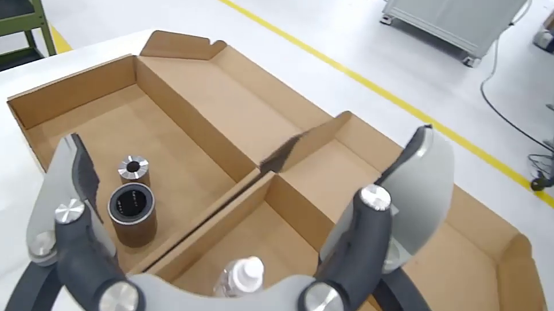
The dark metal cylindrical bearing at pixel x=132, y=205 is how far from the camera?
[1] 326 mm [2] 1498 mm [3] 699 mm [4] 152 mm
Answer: [1]
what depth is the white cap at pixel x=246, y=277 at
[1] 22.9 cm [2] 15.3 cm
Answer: [1]
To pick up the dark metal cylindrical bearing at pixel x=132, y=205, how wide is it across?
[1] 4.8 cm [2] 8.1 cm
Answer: [1]
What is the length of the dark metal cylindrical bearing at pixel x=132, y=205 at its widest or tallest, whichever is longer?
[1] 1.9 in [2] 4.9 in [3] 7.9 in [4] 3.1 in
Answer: [4]
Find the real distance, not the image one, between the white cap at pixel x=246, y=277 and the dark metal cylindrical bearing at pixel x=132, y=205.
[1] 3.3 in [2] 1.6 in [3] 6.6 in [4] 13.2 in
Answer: [3]
